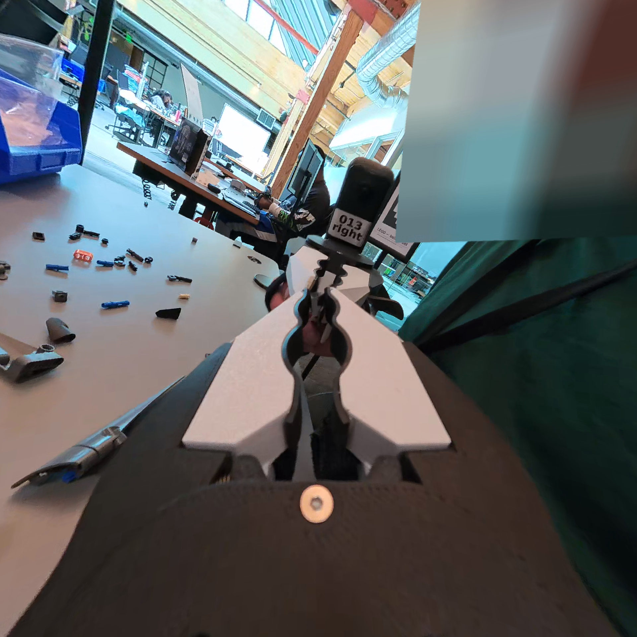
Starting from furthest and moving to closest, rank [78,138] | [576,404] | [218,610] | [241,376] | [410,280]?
[410,280]
[78,138]
[576,404]
[241,376]
[218,610]

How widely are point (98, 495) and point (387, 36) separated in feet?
13.734

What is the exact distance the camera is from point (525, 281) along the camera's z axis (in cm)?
23.5

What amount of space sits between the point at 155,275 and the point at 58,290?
113mm

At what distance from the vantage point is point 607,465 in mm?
138

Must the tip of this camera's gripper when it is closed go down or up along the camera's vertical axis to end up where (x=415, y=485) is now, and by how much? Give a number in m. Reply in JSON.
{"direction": "down", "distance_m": 0.051}

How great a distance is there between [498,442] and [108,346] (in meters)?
0.264

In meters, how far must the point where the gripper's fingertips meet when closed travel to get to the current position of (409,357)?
0.076

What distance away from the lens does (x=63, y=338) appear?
198mm

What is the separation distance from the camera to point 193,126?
1.582 meters

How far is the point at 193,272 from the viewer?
407mm

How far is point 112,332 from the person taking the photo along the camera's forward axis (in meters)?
0.232

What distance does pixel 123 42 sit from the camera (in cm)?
458.4

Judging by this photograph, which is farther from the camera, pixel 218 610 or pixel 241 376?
pixel 241 376

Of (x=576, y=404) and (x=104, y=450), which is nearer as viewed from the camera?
(x=104, y=450)

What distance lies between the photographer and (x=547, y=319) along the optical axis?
0.660 feet

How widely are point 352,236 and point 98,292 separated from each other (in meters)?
0.261

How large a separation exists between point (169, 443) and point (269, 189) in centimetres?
212.2

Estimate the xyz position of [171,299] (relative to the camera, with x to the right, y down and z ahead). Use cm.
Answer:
(-17.5, -2.3, 31.9)

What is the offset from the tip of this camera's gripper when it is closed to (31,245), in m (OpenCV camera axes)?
(-0.291, -0.058, 0.118)

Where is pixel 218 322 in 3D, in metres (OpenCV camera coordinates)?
(-0.124, 0.006, 0.332)

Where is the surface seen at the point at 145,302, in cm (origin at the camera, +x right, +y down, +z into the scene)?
(-18.7, -1.7, 28.8)

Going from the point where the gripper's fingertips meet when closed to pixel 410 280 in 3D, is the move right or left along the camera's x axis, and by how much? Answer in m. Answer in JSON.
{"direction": "right", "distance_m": 1.605}

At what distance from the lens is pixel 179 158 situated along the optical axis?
5.421ft

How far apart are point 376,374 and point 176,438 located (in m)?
0.056

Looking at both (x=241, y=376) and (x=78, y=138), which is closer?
(x=241, y=376)

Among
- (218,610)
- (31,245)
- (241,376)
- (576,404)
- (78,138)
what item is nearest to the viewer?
(218,610)
